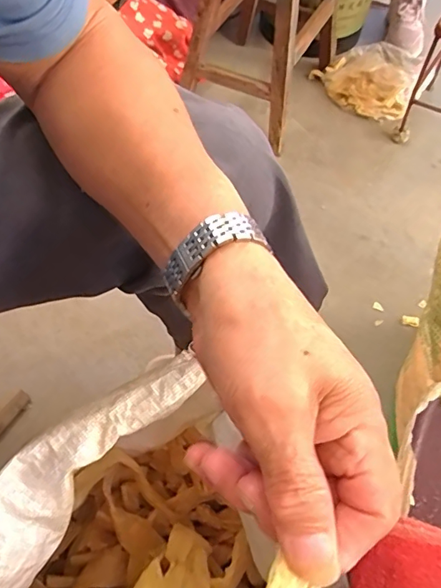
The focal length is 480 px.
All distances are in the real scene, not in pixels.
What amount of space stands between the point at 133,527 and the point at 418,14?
4.546 ft

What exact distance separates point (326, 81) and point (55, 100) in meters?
1.007

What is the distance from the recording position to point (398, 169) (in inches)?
41.11

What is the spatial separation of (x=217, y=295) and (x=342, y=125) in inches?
40.83

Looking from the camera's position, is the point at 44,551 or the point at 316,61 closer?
the point at 44,551

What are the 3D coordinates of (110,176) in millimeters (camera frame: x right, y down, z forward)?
(-64, -68, 278)

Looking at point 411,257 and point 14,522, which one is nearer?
point 14,522

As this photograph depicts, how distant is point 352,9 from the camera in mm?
1159

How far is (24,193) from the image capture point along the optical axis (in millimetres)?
351

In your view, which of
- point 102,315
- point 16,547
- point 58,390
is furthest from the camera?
point 102,315

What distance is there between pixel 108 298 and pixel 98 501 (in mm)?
411

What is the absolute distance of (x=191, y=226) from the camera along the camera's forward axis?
0.236m

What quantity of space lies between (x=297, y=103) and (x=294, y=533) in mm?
1112

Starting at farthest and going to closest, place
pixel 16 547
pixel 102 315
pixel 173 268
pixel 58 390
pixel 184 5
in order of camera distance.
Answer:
pixel 184 5 > pixel 102 315 > pixel 58 390 > pixel 16 547 > pixel 173 268

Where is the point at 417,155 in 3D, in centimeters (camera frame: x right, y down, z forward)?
(43.4, -30.7, 106.4)

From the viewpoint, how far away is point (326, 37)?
1135 millimetres

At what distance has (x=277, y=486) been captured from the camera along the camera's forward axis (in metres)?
0.181

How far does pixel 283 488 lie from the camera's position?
0.180 metres

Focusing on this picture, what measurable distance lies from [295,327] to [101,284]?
0.259 m

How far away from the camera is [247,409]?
0.184 meters

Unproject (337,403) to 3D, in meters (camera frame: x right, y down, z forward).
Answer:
(0.046, 0.043, 0.193)

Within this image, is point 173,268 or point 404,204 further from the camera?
point 404,204

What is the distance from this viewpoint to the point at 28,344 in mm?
777
